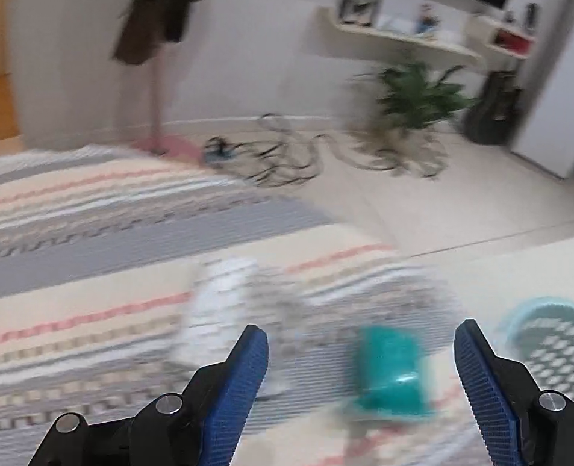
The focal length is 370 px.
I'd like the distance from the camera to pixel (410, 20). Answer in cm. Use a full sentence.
Measured from the camera, pixel (410, 20) is 155.1 centimetres away.
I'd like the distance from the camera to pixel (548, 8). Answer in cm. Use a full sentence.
Measured from the camera, pixel (548, 8) is 159.4 centimetres away.
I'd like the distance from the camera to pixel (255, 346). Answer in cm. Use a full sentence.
Measured from the camera, pixel (255, 346) is 10.4 centimetres away.
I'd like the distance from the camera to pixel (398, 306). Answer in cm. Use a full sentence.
Measured from the camera, pixel (398, 306) is 23.8 centimetres away.
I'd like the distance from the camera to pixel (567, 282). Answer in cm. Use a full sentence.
Measured from the camera, pixel (567, 282) is 74.5 centimetres away.
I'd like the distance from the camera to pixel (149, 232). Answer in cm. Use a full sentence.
Measured from the camera, pixel (149, 232) is 25.0 centimetres away.
